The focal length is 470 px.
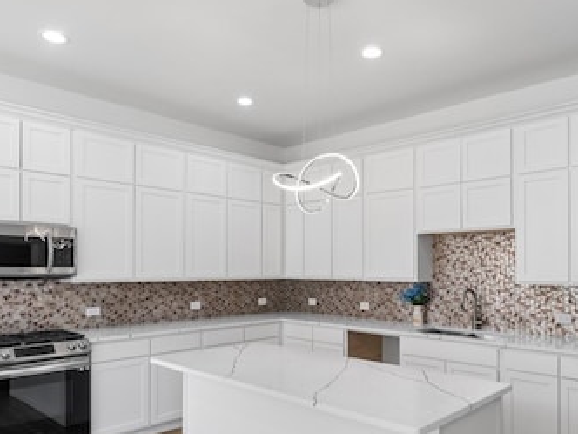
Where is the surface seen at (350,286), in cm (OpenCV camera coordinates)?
(75, 84, 541)

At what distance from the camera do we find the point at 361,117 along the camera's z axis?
5.13m

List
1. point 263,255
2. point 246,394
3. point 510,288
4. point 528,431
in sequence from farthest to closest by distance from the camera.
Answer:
point 263,255, point 510,288, point 528,431, point 246,394

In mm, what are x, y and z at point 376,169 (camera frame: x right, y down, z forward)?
(936, -465, 4889)

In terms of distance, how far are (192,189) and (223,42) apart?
6.01ft

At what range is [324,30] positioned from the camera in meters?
3.28

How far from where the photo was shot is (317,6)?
2960 mm

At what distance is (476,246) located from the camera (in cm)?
428

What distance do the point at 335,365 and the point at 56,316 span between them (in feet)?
9.19

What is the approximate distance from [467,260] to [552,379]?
1.44 metres

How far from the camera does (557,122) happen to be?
11.7ft

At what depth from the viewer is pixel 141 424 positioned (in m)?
4.11

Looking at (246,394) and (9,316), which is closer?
(246,394)

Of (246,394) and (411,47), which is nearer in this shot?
(246,394)

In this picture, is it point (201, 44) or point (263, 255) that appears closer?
point (201, 44)

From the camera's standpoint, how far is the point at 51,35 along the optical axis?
11.5 feet

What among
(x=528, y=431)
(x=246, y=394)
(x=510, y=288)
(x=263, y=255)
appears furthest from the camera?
(x=263, y=255)

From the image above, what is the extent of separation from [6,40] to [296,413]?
3.24 m

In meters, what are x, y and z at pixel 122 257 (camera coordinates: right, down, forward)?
(-1.50, 0.40, 4.46)

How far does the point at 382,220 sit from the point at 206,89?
6.84 feet

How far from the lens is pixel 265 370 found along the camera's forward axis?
260 centimetres

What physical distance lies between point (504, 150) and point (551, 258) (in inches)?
38.6

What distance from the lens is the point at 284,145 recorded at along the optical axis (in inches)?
251
